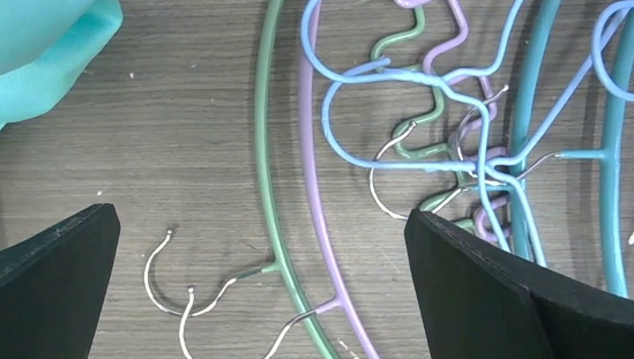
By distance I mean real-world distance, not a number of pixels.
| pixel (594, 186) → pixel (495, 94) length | 83 millimeters. |
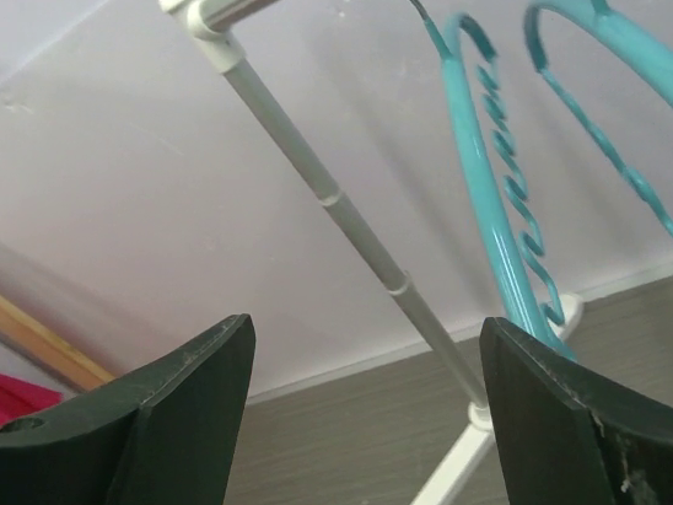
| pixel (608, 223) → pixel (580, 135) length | 131 millimeters. |
